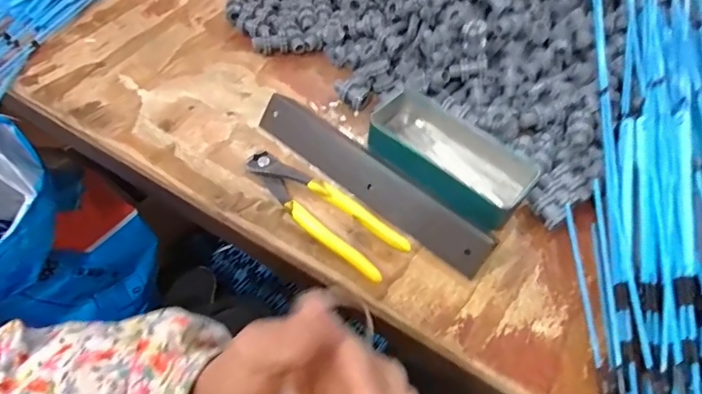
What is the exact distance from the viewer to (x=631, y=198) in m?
0.36

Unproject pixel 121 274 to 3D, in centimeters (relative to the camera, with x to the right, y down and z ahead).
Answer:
(-37.5, 12.7, 74.3)

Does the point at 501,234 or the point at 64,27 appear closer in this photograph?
the point at 501,234

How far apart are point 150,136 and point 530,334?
15.07 inches

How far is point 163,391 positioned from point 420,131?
32.7 cm

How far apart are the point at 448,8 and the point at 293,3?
0.626ft

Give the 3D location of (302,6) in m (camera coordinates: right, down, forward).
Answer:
(-0.058, -0.231, 0.546)

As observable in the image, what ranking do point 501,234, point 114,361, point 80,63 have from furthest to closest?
point 80,63, point 501,234, point 114,361

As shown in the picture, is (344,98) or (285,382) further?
(344,98)

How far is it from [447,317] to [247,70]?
1.106ft

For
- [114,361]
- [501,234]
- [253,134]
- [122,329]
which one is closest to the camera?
[114,361]

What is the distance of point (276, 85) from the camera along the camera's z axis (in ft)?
1.61

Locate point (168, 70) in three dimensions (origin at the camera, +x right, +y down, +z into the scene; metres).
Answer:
(-0.200, -0.139, 0.498)

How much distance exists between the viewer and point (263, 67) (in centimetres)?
50.4

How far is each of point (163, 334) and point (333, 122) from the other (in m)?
0.27

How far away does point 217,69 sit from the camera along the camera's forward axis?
50.1cm

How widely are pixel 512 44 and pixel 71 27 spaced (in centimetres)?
49.8

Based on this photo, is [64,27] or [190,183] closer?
[190,183]

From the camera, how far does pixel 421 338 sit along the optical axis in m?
0.34

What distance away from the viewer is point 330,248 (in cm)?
37.0

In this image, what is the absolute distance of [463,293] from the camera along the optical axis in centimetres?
36.1

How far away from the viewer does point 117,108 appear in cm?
45.6

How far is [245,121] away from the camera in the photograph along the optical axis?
0.46 metres
